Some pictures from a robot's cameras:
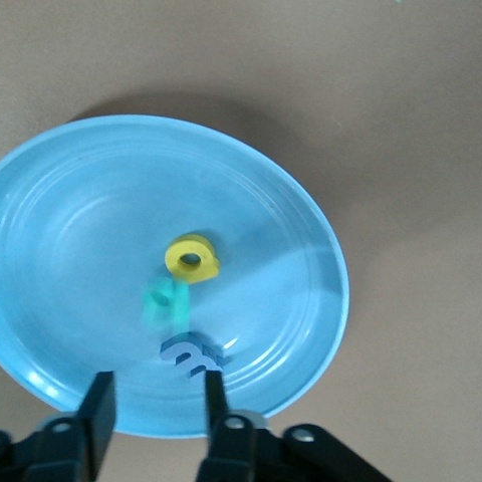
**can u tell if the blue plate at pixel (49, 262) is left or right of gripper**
Left

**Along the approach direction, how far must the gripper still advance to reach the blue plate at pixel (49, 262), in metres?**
0.049 meters

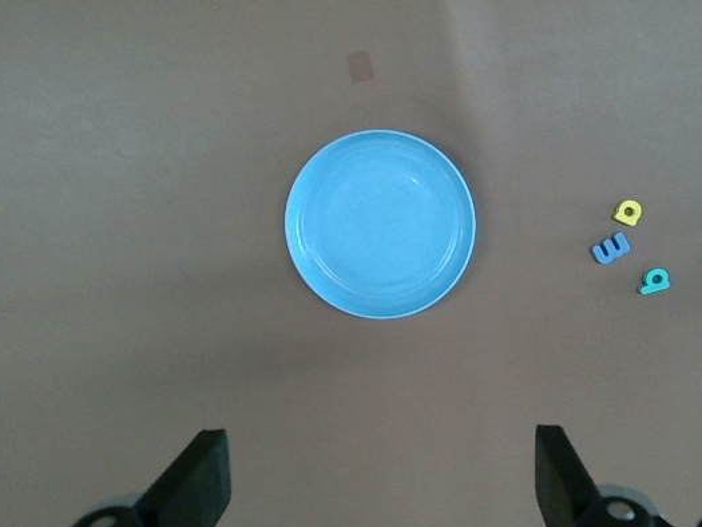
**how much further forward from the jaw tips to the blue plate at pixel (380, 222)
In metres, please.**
0.398 meters

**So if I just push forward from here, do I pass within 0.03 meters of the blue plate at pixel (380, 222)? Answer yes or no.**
No

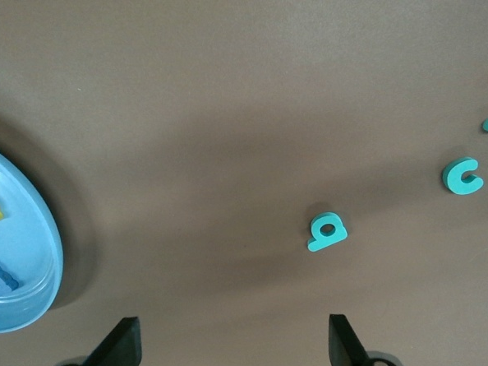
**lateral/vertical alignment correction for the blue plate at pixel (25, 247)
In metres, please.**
Left 0.191 meters / up 0.012 meters

